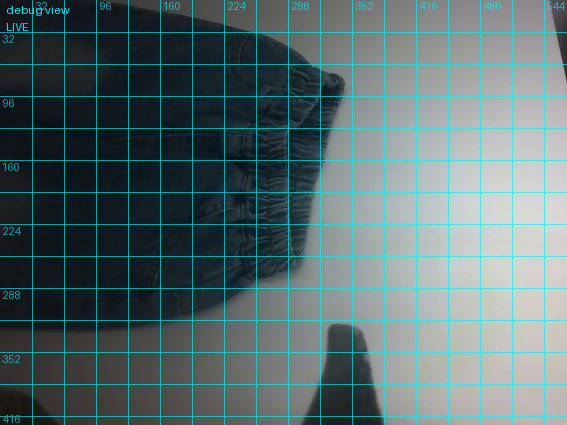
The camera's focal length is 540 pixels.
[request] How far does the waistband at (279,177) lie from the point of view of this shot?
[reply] 51.8 cm
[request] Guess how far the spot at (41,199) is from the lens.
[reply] 51.3 cm
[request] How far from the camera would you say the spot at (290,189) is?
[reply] 51.4 cm
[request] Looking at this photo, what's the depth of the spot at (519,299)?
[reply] 45.5 cm
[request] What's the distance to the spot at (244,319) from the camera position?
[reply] 46.0 cm
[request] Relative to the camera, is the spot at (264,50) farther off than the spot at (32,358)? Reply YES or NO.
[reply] YES
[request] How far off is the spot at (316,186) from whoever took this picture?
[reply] 52.3 cm
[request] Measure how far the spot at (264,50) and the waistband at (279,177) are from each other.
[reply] 15.6 cm
